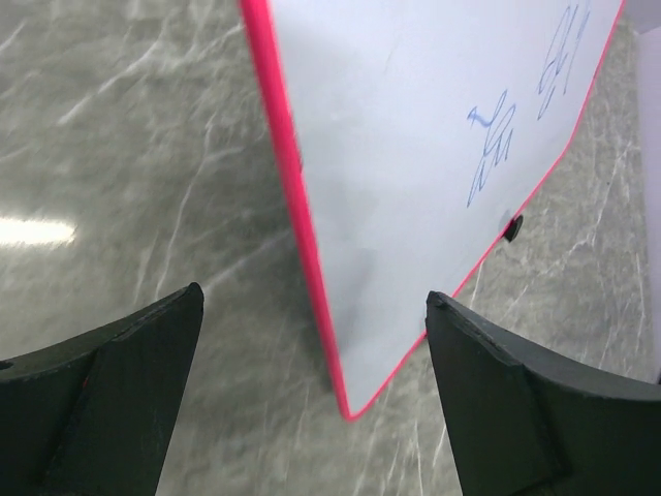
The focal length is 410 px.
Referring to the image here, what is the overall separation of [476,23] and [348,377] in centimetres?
19.5

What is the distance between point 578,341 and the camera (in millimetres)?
513

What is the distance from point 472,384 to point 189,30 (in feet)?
0.92

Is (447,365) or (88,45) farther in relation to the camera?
(88,45)

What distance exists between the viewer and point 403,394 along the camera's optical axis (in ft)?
1.15

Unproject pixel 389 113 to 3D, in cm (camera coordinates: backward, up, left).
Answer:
(-15.0, 5.1, -2.3)

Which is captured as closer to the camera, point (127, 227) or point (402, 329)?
point (127, 227)

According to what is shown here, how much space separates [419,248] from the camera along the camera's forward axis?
0.785ft

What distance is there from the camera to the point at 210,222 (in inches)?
10.65

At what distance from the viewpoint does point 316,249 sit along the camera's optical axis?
0.505ft

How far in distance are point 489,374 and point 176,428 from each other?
22.3 cm

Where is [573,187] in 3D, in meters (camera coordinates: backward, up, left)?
(-0.533, 0.084, -0.325)

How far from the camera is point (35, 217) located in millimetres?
219

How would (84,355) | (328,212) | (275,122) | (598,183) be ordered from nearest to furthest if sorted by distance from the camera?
(84,355) → (275,122) → (328,212) → (598,183)

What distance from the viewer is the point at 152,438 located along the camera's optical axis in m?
0.11

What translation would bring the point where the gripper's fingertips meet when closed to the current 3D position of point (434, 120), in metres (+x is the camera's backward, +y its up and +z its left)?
(-0.032, 0.076, -0.053)

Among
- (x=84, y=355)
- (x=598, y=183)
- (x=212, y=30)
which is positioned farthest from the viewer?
(x=598, y=183)

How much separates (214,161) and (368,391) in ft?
0.63

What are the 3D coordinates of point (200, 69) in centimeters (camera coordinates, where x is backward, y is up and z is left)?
(-27.3, 12.3, 8.7)

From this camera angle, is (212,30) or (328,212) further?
(212,30)

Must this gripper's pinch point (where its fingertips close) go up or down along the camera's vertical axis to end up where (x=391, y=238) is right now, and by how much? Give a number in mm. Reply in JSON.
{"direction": "up", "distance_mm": 24}

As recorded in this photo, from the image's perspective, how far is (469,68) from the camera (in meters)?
0.19

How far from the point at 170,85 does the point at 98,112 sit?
0.160 ft

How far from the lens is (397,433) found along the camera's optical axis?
1.132 feet

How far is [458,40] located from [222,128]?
0.557 ft

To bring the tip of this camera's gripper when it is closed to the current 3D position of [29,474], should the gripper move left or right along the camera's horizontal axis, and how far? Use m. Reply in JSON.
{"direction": "left", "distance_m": 0.045}

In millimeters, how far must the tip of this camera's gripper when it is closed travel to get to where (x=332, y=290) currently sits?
31
